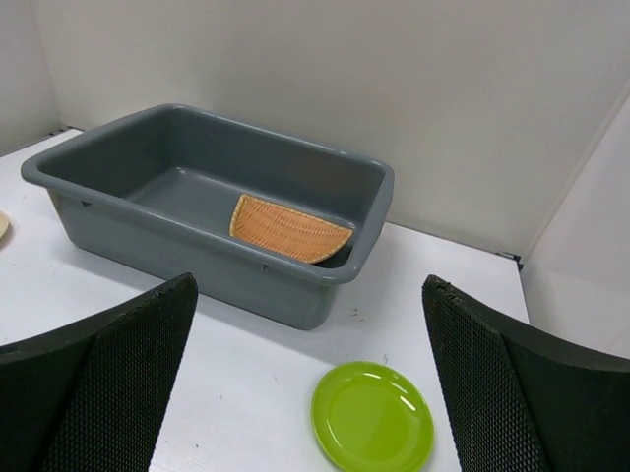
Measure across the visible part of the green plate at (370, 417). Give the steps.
Real size: about 15.1 cm
Edges: (311, 416), (430, 416)
Apparent size = 430 - 311 = 119 px
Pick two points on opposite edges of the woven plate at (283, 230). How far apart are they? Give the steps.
Real size: about 20.7 cm
Edges: (233, 213), (339, 249)
Apparent size = sqrt((339 - 233)^2 + (249 - 213)^2) = 112 px
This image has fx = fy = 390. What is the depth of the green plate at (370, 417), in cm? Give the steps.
Distance from the camera = focal length * real size / apparent size = 390 * 15.1 / 119 = 49.5 cm
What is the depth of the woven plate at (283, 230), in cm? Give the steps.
Distance from the camera = focal length * real size / apparent size = 390 * 20.7 / 112 = 72.1 cm
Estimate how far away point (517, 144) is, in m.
0.693
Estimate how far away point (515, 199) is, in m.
0.752
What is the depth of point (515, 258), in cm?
82.0
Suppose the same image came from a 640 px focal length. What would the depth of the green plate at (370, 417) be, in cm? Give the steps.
Distance from the camera = focal length * real size / apparent size = 640 * 15.1 / 119 = 81.2 cm
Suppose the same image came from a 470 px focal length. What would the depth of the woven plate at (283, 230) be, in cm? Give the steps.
Distance from the camera = focal length * real size / apparent size = 470 * 20.7 / 112 = 86.9 cm
